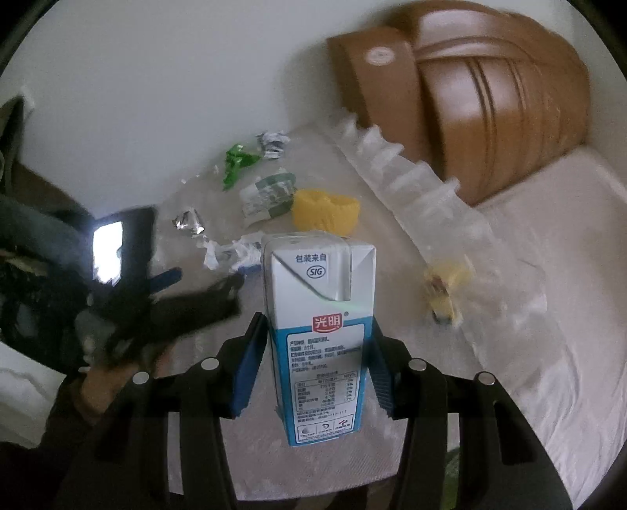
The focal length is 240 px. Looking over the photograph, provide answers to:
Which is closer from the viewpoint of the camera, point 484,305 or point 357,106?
point 484,305

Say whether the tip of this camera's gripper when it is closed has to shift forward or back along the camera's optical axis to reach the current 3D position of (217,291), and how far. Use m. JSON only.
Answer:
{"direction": "forward", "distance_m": 0.069}

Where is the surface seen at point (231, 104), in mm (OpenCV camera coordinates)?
(-164, -313, 397)

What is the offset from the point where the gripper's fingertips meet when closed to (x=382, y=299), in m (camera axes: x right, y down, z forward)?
(0.070, 0.005, 0.108)

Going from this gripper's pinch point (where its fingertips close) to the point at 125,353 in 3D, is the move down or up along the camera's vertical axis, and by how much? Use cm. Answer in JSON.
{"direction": "down", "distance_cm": 2.7}

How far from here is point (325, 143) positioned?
1.373 ft

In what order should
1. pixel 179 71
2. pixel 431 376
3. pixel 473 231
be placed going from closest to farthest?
pixel 431 376 → pixel 473 231 → pixel 179 71

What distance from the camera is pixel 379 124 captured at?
0.396m

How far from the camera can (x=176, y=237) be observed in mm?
411

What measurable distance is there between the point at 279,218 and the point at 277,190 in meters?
0.041

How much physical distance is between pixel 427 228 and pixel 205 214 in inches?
14.67

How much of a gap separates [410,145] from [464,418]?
0.503 metres

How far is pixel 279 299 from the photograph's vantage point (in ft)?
0.279

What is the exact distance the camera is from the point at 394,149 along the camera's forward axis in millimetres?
346

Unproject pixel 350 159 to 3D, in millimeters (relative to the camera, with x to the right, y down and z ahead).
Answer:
(62, -161, 368)

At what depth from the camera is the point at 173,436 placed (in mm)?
205

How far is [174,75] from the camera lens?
0.309 metres

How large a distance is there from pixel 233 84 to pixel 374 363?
50.8 cm

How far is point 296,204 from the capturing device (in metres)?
0.285

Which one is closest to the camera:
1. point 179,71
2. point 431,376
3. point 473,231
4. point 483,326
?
point 431,376

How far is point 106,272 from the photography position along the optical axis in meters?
0.129

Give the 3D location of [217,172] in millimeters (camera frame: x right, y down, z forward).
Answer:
(-211, -194, 486)

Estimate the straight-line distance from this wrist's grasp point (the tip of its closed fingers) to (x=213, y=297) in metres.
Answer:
0.101

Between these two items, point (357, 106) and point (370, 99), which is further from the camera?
point (357, 106)

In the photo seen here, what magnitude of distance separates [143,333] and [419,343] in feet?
0.754

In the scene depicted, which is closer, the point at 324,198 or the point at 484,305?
the point at 484,305

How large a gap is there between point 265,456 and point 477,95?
0.719 m
